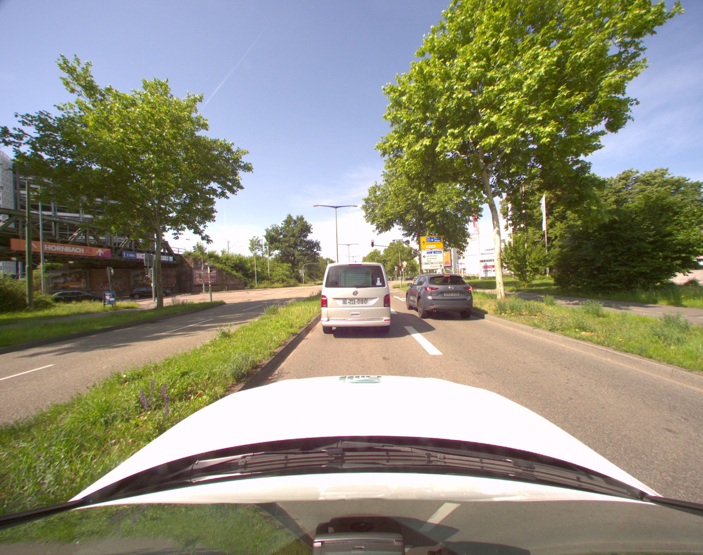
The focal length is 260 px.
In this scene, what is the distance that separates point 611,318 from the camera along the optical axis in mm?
7927

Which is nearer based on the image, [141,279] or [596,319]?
[596,319]

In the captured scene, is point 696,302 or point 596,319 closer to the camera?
point 596,319

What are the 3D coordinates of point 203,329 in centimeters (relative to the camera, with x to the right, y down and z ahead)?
(-521, 179, 893)

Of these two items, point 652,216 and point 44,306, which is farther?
point 44,306

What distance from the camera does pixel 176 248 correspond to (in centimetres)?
4436

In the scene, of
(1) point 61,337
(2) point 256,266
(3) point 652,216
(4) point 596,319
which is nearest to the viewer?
(4) point 596,319

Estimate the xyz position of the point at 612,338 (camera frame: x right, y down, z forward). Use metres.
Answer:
(5.18, 1.25, 5.31)

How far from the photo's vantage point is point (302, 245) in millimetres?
77090

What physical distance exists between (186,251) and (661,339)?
54.1 meters

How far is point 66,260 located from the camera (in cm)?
3309

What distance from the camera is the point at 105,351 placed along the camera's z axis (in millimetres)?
6541

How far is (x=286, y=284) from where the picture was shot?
57.3 meters

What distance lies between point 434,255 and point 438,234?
4.08 meters

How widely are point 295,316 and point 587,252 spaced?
15.4 m

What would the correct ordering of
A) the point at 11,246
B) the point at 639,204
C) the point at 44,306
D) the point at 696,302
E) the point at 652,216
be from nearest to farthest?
the point at 696,302 < the point at 652,216 < the point at 639,204 < the point at 44,306 < the point at 11,246

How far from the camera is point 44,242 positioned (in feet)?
85.8

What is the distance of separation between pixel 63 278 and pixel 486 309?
52668 mm

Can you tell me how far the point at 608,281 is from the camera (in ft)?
46.0

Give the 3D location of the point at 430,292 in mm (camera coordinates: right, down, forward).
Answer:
(2537, 551, 8974)

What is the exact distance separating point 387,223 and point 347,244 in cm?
4260

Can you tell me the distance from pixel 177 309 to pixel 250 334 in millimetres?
11882

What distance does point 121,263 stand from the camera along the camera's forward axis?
38867mm
